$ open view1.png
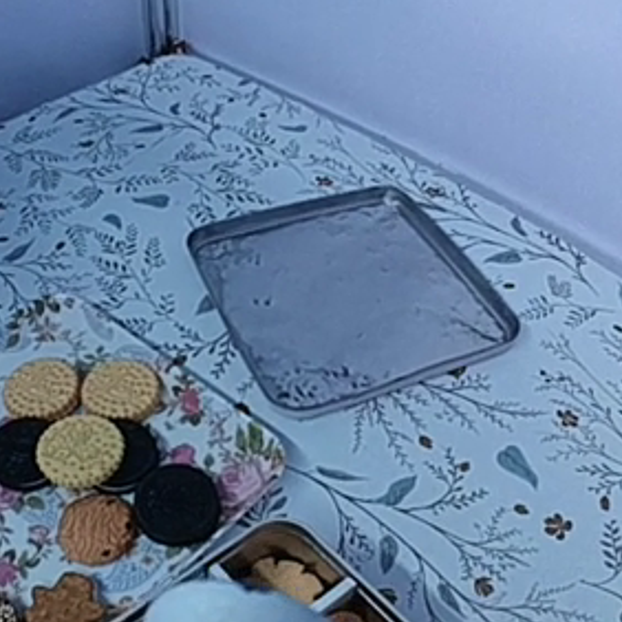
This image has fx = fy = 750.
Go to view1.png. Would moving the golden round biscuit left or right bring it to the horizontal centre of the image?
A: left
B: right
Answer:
B
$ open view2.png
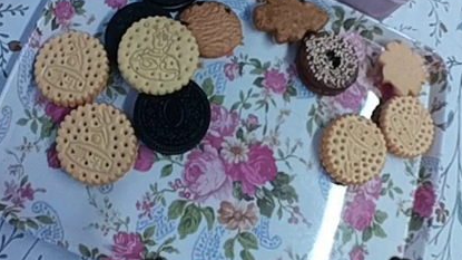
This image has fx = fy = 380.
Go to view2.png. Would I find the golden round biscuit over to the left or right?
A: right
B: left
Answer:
B
